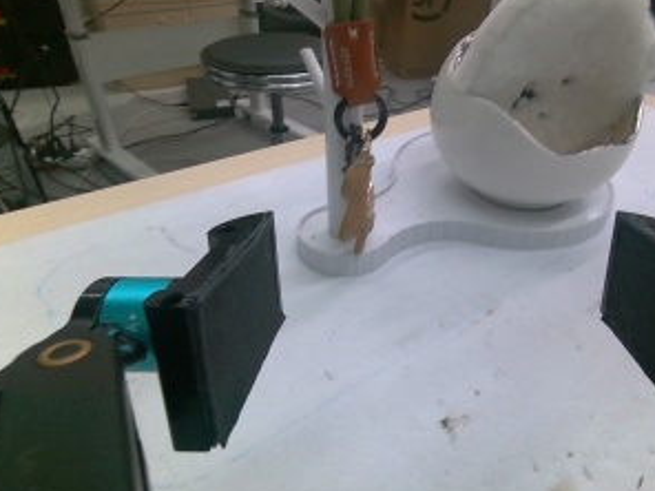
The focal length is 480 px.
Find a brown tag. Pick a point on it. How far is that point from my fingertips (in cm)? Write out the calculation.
Where the fingertips would meet: pixel (441, 270), depth ≈ 11.4 cm
Brown tag: pixel (350, 34), depth ≈ 22.0 cm
Forward = object depth - fingertip depth = 22.0 - 11.4 = 10.6 cm
Right of the fingertips ≈ -3.3 cm
Down from the fingertips ≈ -10.2 cm
Straight-line distance = √(forward² + right² + down²) = √(10.6² + (-3.3)² + (-10.2)²) = 15.1 cm
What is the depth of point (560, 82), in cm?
29.8
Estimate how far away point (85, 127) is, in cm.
183.0
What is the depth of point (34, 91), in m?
2.172
